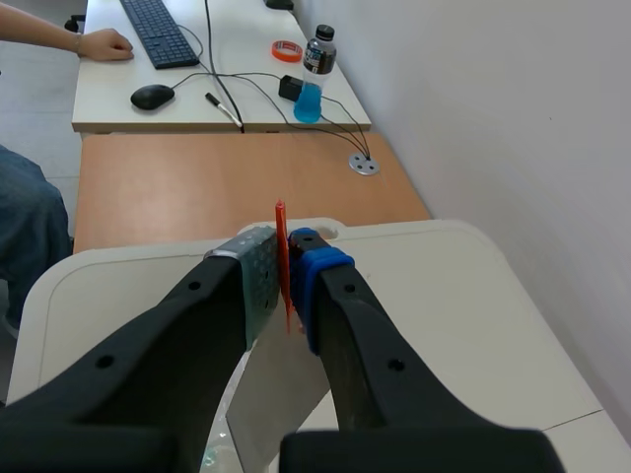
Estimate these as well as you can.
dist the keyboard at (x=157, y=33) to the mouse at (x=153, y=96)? Just about 0.307 m.
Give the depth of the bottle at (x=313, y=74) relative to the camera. Somewhere near 0.882 m.
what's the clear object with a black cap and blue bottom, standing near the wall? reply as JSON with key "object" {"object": "bottle"}
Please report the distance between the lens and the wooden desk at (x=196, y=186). The depth is 0.762 m.
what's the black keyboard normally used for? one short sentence It's used for typing text and commands into a computer.
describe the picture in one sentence A dark two-fingered gripper holds a thin red-orange object over a pale surface, with a desk behind it holding computer gear and a person's arm at the left.
